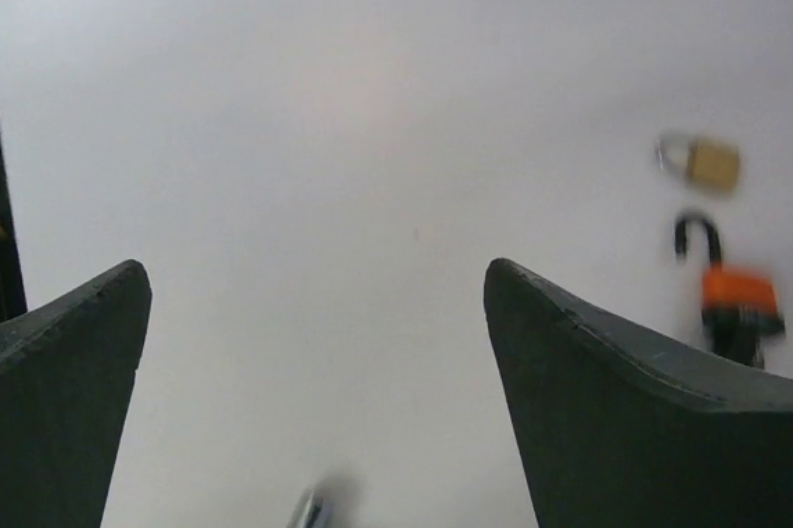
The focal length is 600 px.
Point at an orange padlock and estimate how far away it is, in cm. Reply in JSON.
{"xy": [738, 301], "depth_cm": 38.7}
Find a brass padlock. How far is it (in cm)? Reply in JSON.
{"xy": [698, 158], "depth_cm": 42.9}
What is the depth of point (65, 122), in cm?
42.8
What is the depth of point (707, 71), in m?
0.463
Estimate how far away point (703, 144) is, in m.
0.432
